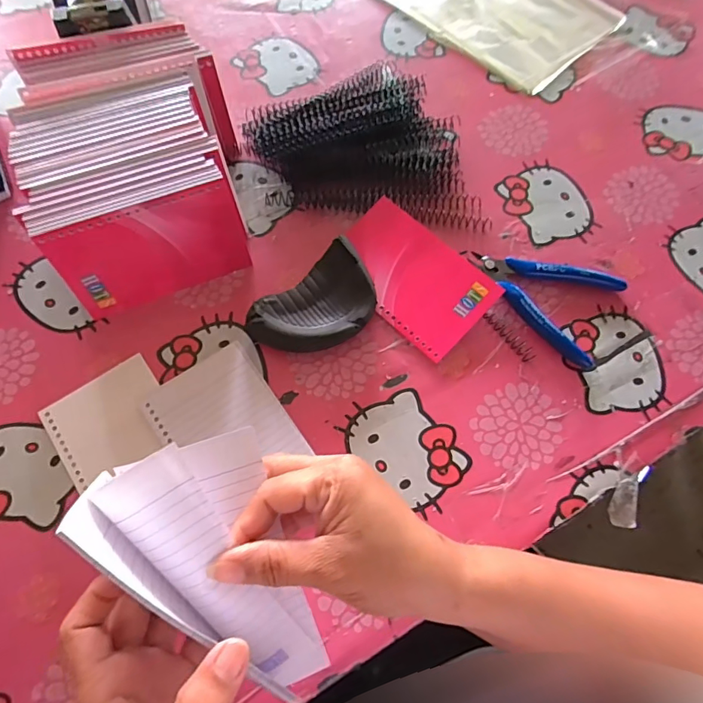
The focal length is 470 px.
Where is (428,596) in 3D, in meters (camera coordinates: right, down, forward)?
(0.035, 0.112, 0.214)

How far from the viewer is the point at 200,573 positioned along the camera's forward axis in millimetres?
218

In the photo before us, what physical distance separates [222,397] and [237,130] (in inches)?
9.86

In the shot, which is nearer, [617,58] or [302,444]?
[302,444]

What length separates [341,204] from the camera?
413 mm

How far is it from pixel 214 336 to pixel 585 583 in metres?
0.291

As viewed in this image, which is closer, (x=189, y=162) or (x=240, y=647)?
(x=240, y=647)

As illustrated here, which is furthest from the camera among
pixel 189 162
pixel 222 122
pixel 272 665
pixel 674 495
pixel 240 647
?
pixel 674 495

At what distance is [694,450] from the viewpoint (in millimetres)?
1193

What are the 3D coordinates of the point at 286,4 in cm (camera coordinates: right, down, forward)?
(-7.1, -37.8, 50.9)

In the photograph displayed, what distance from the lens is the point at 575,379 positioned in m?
0.358

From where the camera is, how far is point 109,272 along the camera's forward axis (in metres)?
0.347

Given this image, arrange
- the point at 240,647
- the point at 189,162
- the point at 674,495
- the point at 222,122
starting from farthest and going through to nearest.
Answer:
1. the point at 674,495
2. the point at 222,122
3. the point at 189,162
4. the point at 240,647

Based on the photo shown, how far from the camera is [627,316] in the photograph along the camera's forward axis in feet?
1.235

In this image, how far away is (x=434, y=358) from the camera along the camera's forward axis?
0.359 meters

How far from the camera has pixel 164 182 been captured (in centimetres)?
32.7

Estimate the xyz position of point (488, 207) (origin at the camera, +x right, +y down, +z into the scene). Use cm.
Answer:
(12.0, -12.6, 41.0)

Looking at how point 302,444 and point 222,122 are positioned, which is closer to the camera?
point 302,444

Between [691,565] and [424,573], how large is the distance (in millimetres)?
1209

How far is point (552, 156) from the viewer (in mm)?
436

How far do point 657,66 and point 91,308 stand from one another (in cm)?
58.8

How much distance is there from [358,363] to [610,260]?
23.3cm

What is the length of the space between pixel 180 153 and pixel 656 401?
1.300 ft
